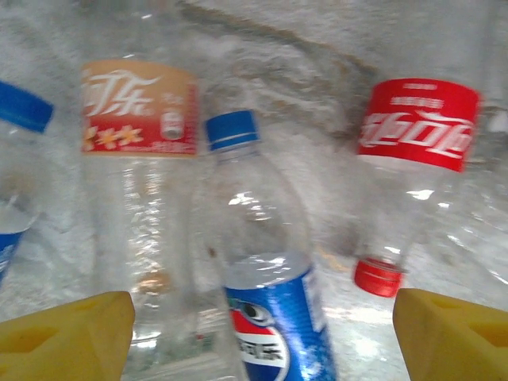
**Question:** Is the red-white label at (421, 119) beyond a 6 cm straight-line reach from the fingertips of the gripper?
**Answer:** Yes

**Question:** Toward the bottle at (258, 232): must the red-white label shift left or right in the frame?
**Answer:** Left

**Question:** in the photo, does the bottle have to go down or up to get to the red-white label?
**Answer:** Up

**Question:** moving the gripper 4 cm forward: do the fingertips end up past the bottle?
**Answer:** No

